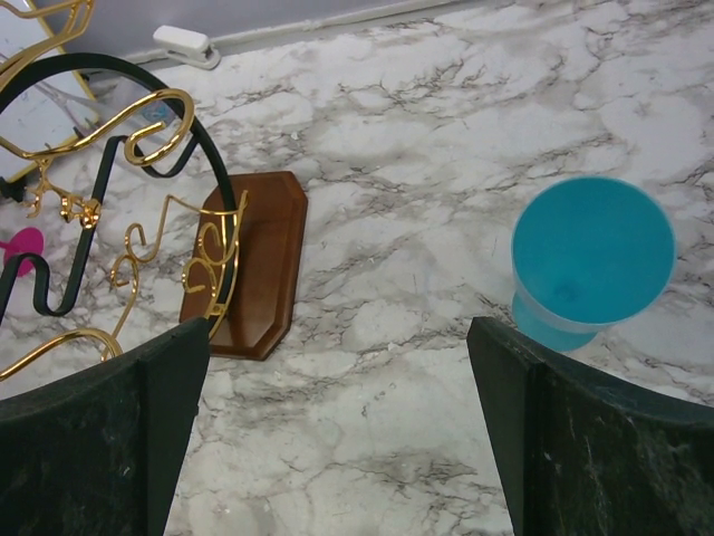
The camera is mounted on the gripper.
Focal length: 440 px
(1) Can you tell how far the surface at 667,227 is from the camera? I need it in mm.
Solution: Roughly 224 millimetres.
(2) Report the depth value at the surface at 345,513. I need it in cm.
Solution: Around 39.2 centimetres.
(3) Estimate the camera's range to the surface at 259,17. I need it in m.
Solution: 0.598 metres or so.
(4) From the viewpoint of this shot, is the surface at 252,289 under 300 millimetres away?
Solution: No
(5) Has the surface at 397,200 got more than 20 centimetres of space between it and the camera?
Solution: Yes
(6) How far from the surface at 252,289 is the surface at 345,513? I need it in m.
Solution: They're about 0.236 metres apart.
